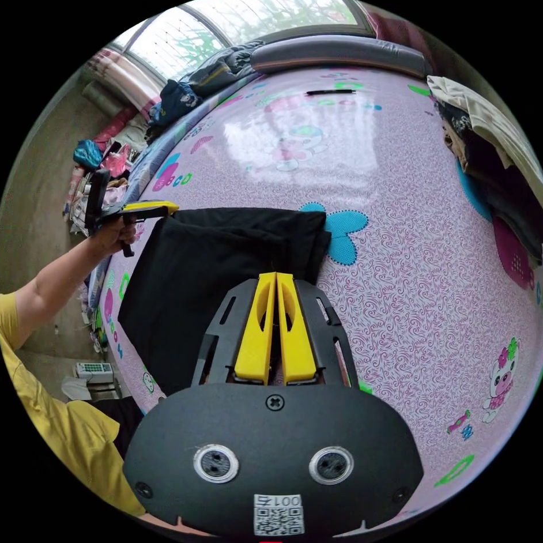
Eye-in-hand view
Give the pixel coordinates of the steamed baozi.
I don't see a steamed baozi.
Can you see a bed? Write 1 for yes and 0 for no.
1
